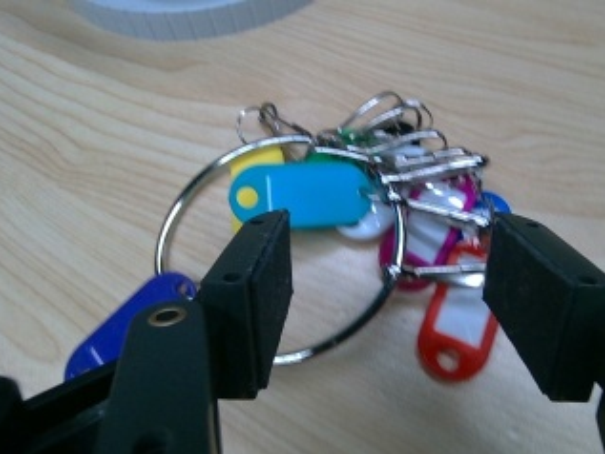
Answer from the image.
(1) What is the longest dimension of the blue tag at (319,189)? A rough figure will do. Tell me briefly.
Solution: My estimate is 45 mm.
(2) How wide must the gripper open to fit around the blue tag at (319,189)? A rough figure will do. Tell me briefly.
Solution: Looks like 22 mm.
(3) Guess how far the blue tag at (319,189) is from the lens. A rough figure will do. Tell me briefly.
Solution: The camera is 140 mm from the blue tag at (319,189).
